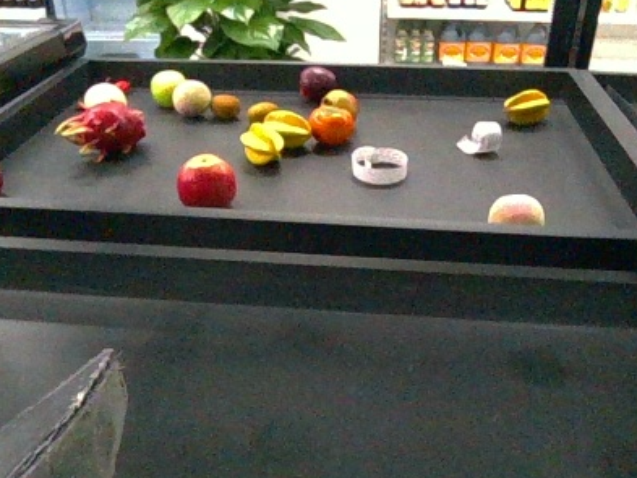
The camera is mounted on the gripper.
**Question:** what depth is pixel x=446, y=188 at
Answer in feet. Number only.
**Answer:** 3.6

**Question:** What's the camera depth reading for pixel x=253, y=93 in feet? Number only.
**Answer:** 4.9

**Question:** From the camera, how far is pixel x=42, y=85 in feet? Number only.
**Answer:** 4.3

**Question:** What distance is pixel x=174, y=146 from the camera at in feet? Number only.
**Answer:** 4.0

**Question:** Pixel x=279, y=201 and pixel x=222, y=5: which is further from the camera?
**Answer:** pixel x=222, y=5

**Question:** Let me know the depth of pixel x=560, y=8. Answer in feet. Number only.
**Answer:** 5.7

